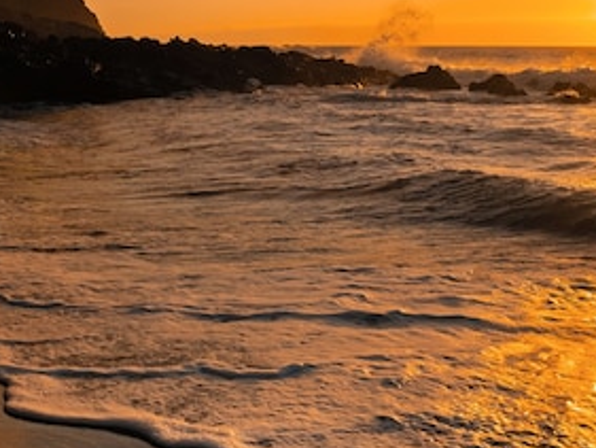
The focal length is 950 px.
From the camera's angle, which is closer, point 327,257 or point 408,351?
point 408,351

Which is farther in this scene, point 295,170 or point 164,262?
point 295,170

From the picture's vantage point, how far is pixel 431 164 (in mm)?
15820

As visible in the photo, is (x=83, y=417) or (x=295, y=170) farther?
(x=295, y=170)

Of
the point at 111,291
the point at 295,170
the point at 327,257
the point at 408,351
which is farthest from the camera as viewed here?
the point at 295,170

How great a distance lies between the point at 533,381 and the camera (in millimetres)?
5464

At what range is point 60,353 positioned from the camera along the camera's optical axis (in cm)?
564

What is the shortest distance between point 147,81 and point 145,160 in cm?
2153

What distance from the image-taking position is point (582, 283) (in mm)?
8289

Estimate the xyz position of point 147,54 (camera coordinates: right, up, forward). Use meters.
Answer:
(-7.02, 7.90, 43.48)

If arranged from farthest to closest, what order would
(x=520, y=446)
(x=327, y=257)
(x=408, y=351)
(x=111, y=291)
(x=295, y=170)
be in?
(x=295, y=170), (x=327, y=257), (x=111, y=291), (x=408, y=351), (x=520, y=446)

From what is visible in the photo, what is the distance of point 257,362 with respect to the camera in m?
5.60

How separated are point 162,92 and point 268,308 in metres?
31.2

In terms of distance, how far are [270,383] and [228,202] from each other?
718cm

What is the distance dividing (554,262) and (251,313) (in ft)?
12.2

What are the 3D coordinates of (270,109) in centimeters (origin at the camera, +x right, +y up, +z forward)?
(-92, 382, 3127)

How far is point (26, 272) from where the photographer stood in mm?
7792

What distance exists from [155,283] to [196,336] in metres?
1.58

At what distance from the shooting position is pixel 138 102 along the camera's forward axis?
33870mm

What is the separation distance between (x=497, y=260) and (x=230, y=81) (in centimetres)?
3495

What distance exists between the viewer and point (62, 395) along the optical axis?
16.1ft

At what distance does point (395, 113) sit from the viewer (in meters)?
29.4

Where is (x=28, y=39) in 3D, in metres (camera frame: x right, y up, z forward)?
(-11.68, 7.99, 40.24)
